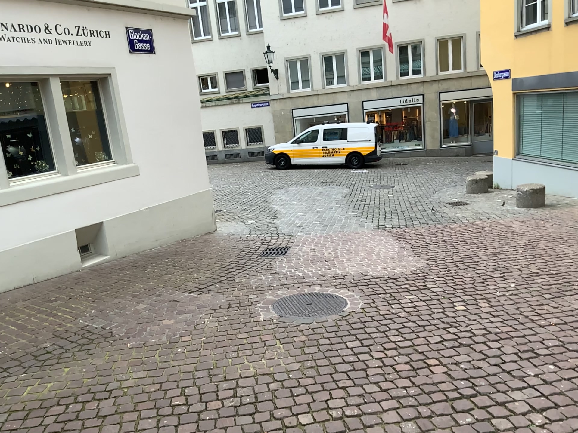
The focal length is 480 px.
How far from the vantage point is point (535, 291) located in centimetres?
436

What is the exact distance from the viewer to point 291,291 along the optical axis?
16.2 feet

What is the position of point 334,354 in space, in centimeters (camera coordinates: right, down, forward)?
(36, 98, 340)

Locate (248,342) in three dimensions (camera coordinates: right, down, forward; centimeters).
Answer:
(-28, 98, 372)

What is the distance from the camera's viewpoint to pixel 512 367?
2988mm

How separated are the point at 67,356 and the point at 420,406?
2671 mm

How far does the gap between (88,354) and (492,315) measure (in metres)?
3.23

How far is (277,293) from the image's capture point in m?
4.89

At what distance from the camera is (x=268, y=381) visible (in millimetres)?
3080

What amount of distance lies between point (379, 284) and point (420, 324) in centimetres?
116

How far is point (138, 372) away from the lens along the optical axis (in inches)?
132

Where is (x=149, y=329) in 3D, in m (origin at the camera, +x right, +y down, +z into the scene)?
(-1.18, 0.98, 4.18)

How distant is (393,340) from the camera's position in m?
3.55

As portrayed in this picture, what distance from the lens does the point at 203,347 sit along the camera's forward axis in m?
3.70

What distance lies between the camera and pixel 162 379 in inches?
127

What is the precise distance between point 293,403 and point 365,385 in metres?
0.47
